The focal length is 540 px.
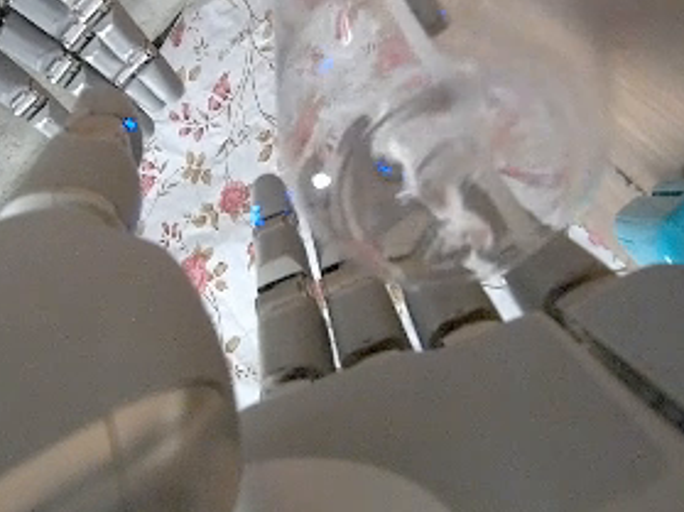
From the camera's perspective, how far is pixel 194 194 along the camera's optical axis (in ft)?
2.541

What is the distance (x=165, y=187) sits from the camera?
0.802 metres

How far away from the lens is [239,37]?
75.6 cm

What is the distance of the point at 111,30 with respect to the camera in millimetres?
248

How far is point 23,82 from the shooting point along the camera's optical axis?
26.1cm

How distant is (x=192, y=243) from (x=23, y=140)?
1.280ft

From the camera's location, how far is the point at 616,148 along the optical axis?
0.827 feet

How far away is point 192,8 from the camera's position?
30.99 inches

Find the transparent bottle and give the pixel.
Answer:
[430,67]

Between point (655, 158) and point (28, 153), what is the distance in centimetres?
96.7

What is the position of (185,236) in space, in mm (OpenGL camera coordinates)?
(-231, 27, -768)

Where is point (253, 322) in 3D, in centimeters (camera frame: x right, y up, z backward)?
(-11.8, -7.8, -70.2)

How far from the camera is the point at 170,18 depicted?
88.5 centimetres
